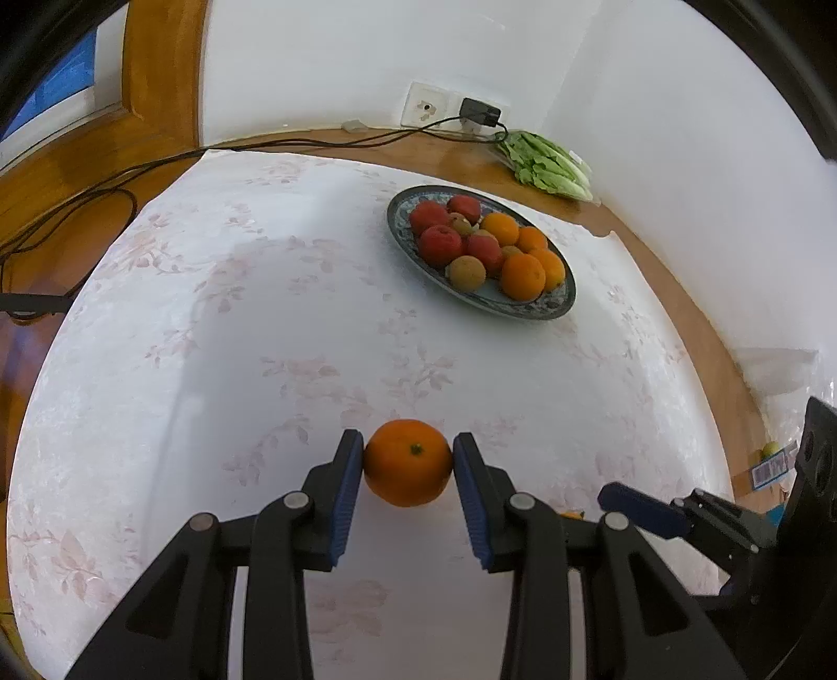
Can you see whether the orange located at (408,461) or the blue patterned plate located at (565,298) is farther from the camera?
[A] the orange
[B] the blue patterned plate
[B]
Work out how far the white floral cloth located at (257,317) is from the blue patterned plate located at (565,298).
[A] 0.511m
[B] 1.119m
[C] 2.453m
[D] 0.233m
[D]
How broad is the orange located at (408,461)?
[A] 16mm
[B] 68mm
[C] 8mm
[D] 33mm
[D]
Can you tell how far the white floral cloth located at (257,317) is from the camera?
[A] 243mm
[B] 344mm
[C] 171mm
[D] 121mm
[C]
